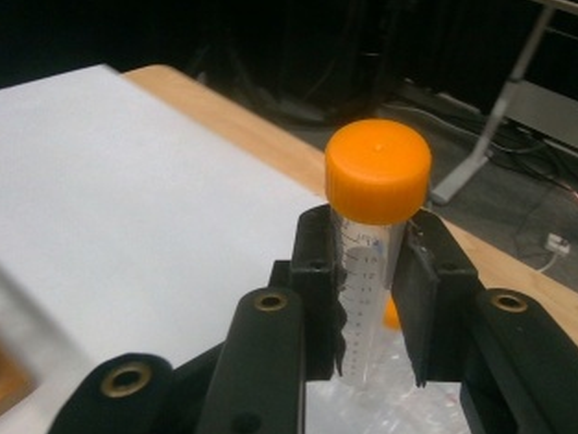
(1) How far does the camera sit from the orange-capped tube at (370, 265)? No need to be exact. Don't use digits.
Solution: eighty-four millimetres
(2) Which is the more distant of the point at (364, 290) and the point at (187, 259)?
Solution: the point at (187, 259)
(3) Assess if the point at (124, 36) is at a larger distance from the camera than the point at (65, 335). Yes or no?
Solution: yes
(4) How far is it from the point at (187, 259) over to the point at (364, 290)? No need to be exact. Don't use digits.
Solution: two hundred ninety-four millimetres
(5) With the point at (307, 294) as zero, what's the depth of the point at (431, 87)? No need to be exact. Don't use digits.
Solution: one thousand nine hundred eighty-six millimetres
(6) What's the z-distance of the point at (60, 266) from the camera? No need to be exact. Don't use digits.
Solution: three hundred forty-seven millimetres
